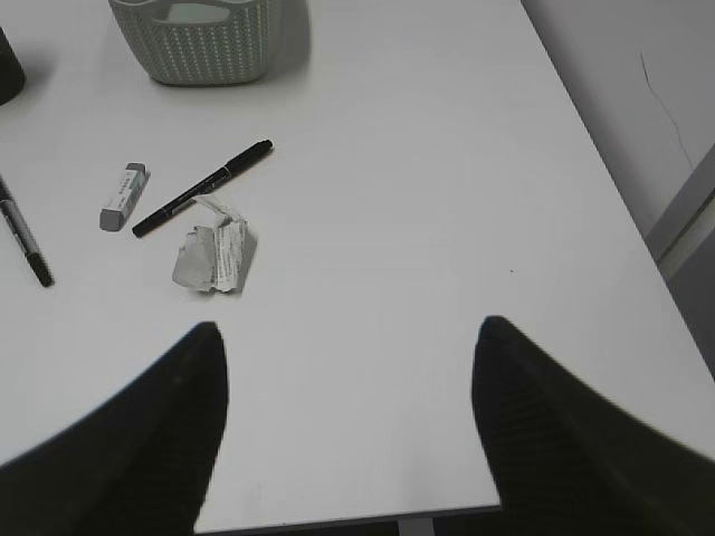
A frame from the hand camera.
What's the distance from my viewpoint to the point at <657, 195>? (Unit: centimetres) 47 cm
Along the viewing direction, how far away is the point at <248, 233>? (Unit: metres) 0.42 m
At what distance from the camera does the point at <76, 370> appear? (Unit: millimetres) 352 mm
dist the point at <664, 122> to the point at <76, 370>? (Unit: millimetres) 488 mm
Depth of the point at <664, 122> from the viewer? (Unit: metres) 0.47 m
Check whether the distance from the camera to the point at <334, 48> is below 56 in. Yes
